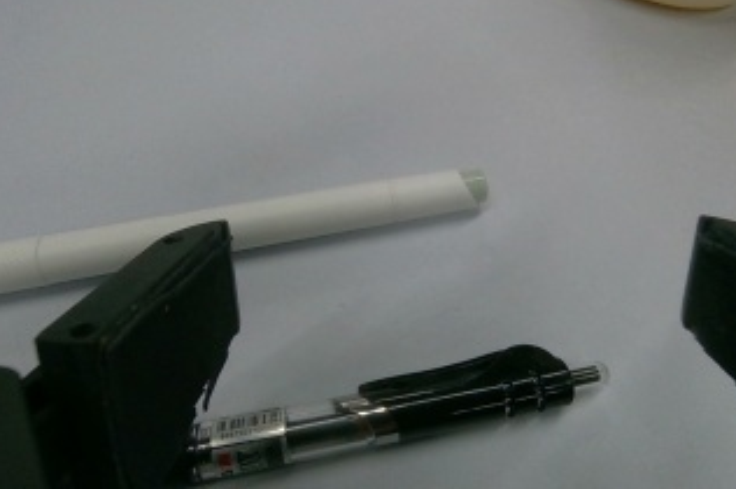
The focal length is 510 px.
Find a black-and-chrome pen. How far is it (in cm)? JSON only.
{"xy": [408, 406], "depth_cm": 11.5}
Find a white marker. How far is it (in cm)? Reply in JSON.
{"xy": [38, 261], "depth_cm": 12.5}
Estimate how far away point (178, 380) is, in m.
0.07
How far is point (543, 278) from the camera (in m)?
0.15
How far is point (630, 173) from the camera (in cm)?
17.1
